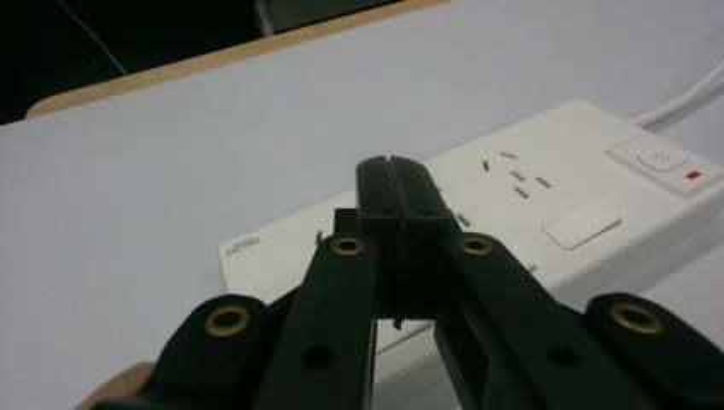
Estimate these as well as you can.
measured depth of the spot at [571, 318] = 58 millimetres.
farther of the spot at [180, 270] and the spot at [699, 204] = The spot at [180, 270].
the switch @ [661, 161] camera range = 173 millimetres.
